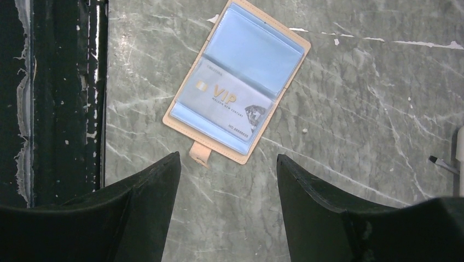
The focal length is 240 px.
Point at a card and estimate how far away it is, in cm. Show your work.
Pixel: (216, 95)
Edge pixels: (189, 78), (261, 122)
Size in the image = sqrt((261 - 189)**2 + (122 - 78)**2) = 84 px
Physical size ~ 9.3 cm
Distance = focal length * physical size / size in the image = 240 * 9.3 / 84 = 26.6 cm
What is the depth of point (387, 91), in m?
0.29
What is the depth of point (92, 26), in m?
0.24
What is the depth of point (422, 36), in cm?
29.4
